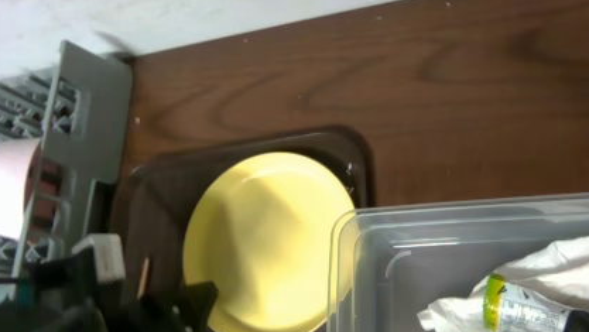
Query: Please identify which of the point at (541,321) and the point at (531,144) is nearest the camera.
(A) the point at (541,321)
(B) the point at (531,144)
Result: (A) the point at (541,321)
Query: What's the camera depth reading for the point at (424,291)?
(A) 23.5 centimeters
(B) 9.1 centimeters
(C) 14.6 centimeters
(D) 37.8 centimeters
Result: (D) 37.8 centimeters
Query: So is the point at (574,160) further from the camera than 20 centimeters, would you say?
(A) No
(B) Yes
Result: (B) Yes
